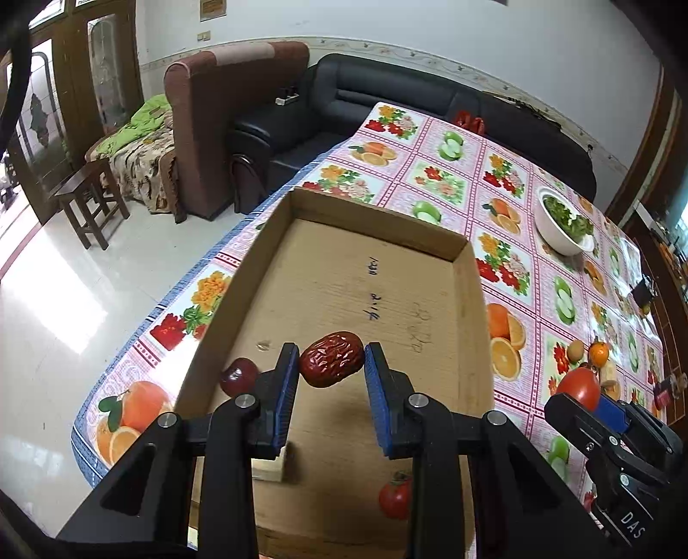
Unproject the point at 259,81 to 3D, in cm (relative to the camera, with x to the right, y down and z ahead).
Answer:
(-37.7, -105.2, 106.2)

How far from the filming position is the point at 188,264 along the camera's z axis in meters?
1.224

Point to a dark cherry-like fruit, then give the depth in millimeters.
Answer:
(238, 381), 158 millimeters

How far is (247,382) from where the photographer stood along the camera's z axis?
160mm

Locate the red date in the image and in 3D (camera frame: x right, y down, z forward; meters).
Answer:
(332, 358), at (0.001, 0.033, 0.111)

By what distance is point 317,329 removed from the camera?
0.696ft

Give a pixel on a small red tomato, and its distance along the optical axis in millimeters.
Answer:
(396, 496), 119 millimeters

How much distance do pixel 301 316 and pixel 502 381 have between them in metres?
0.200

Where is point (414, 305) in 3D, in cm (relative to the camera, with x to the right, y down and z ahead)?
(7.8, 2.2, 23.9)

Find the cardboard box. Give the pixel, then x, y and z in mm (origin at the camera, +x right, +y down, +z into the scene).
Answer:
(431, 248), at (111, -37, 278)

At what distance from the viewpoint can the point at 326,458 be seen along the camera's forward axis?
0.152 metres

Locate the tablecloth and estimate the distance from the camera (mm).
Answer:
(508, 202), 386 mm

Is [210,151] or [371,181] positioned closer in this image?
[371,181]

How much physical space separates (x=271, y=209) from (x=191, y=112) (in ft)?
3.257

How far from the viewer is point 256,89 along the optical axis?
1080 mm

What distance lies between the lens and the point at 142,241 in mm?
1282

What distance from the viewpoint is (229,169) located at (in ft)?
4.179

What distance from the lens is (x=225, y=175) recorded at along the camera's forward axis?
1279 millimetres

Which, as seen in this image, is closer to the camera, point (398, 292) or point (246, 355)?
point (246, 355)

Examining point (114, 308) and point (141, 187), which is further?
point (141, 187)

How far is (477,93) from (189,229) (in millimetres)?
1821

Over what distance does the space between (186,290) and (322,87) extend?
150.1 cm
